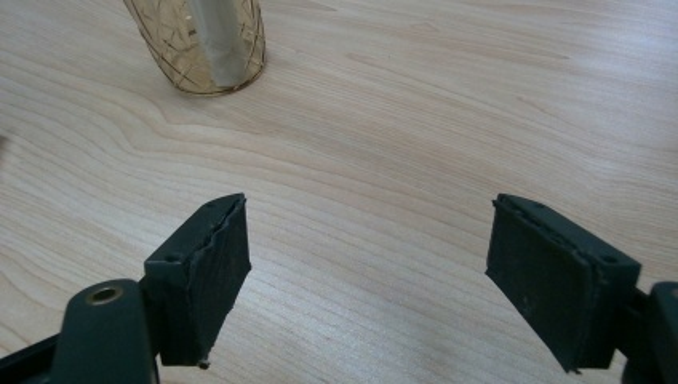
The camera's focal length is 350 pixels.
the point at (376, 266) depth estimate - 0.153 m.
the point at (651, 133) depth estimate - 0.194 m.
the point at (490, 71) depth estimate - 0.230 m.
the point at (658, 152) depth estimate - 0.186 m.
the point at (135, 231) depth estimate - 0.167 m.
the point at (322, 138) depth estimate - 0.199 m.
